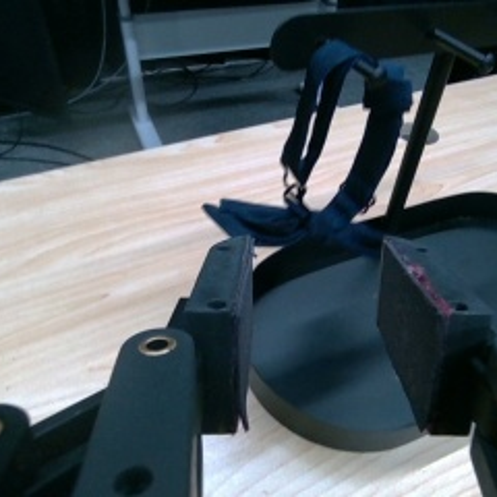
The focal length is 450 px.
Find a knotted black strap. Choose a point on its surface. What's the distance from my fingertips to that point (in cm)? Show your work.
Where the fingertips would meet: pixel (314, 274), depth ~ 11.2 cm
Knotted black strap: pixel (278, 226), depth ~ 22.4 cm
Forward = object depth - fingertip depth = 22.4 - 11.2 = 11.2 cm
Right of the fingertips ~ -0.7 cm
Down from the fingertips ~ -1.7 cm
Straight-line distance = sqrt(forward**2 + right**2 + down**2) = sqrt(11.2**2 + (-0.7)**2 + (-1.7)**2) = 11.3 cm
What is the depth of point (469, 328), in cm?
7.2
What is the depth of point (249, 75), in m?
2.010
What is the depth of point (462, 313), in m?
0.071
